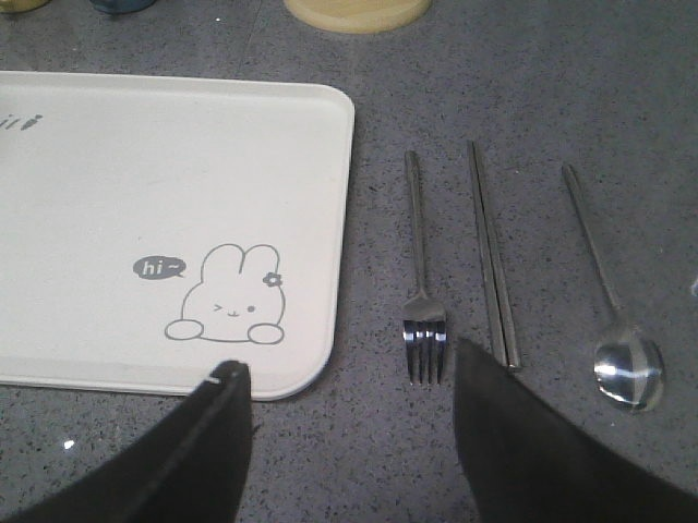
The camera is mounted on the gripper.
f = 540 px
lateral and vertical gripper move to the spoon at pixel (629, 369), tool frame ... right by 0.146m, down by 0.090m
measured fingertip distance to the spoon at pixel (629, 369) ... 0.228m
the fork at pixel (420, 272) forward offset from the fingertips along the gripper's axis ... 0.202m
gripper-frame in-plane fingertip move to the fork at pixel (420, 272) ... right by 0.041m, down by 0.057m
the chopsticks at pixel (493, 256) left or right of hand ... right
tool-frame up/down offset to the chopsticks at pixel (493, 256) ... down by 0.051m
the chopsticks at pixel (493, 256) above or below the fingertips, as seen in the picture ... above
